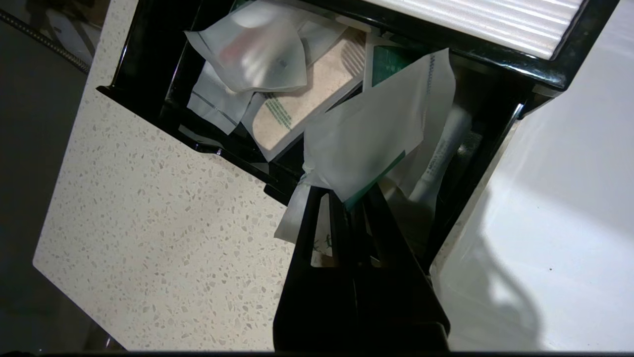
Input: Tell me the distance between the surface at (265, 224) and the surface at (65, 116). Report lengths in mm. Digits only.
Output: 841
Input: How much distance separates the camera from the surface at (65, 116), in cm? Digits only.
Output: 78.3
